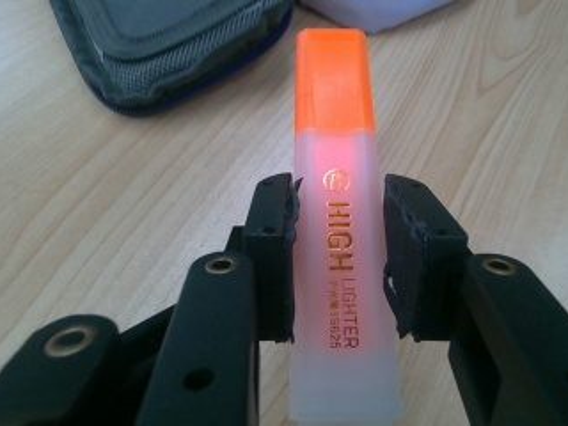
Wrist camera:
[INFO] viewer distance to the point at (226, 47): 16.4 cm
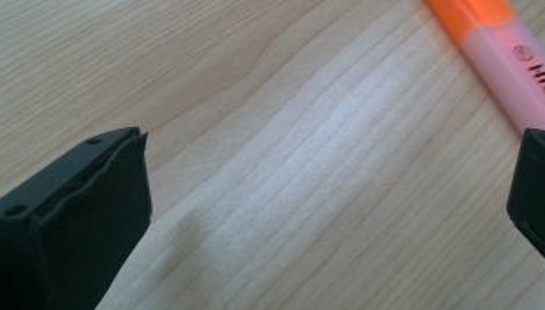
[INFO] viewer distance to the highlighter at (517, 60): 12.8 cm
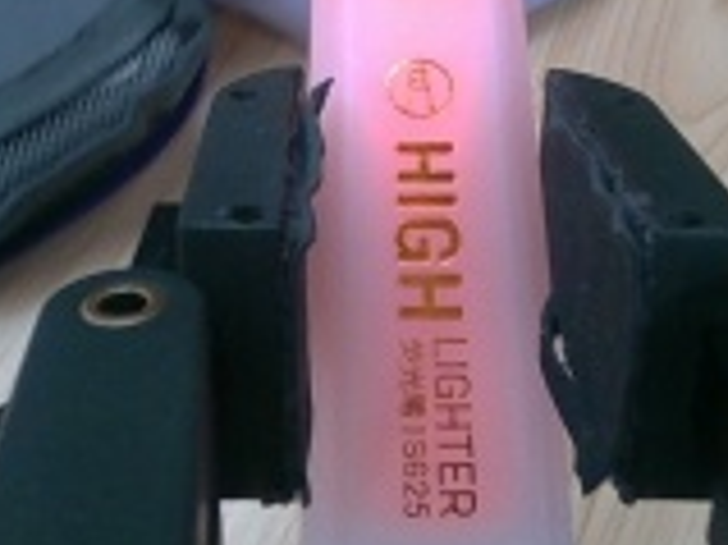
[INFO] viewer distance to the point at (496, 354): 9.9 cm
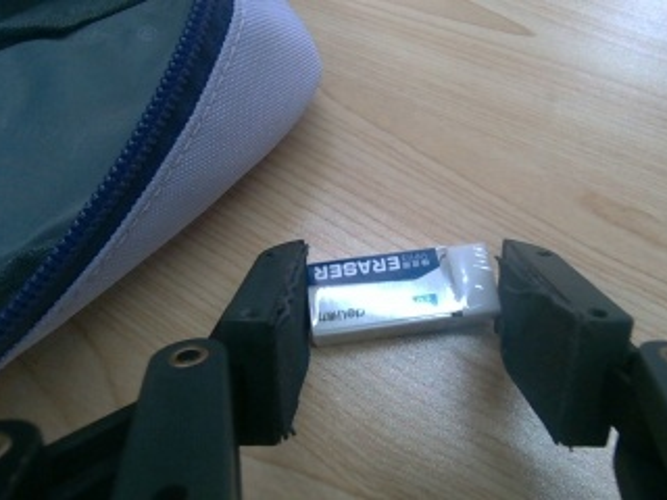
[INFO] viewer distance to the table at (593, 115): 13.1 cm
